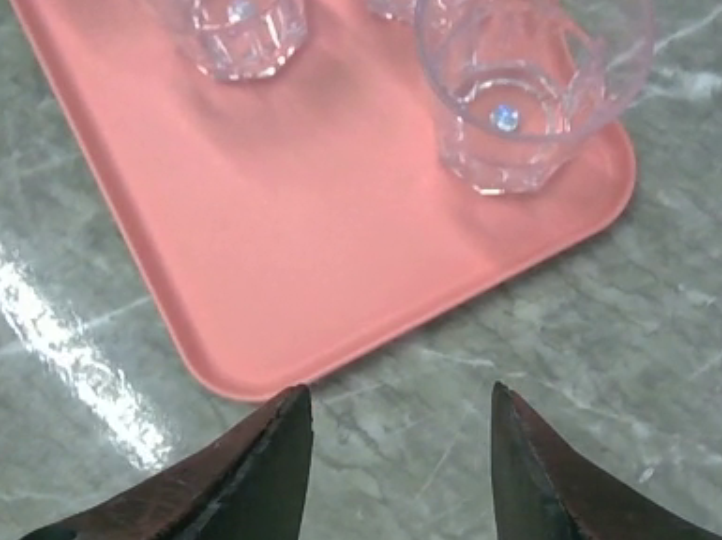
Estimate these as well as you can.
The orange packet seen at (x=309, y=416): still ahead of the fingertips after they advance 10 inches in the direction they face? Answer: I'd need a view that shows the orange packet, and this one doesn't.
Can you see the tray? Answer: yes
